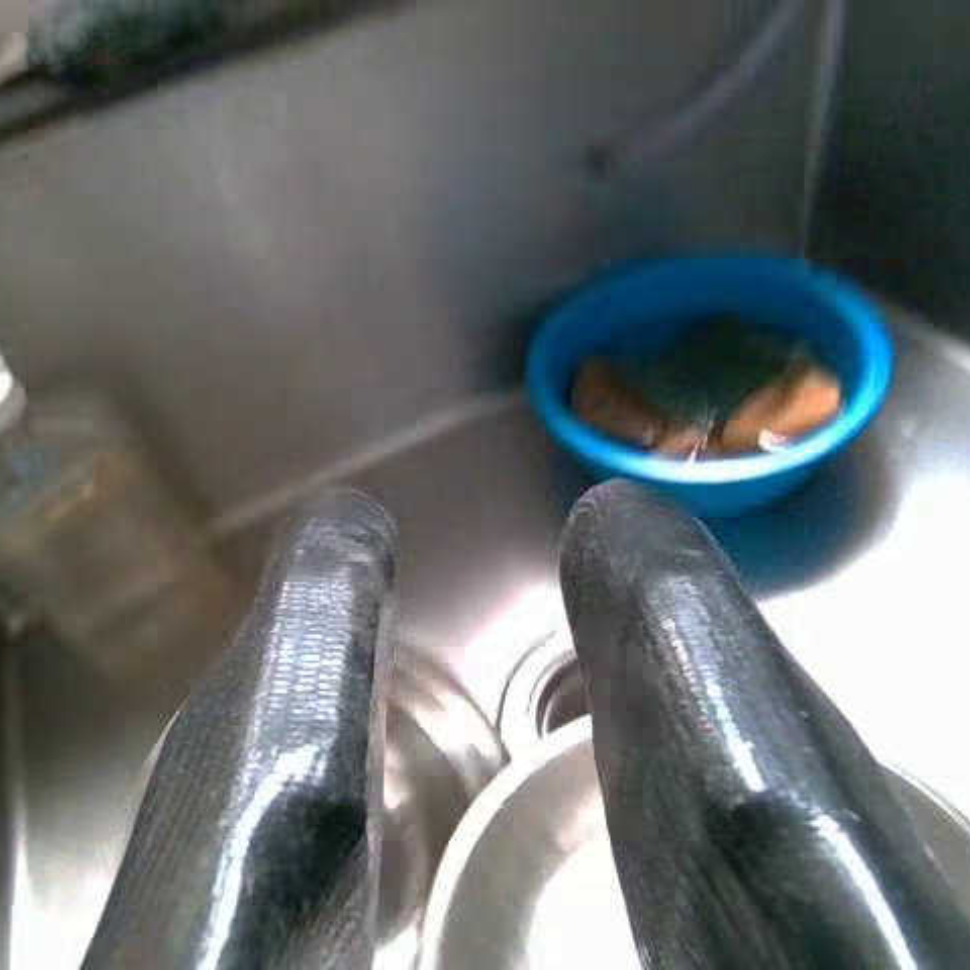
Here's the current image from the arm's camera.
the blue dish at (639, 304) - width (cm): 16
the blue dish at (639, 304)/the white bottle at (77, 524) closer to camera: white bottle
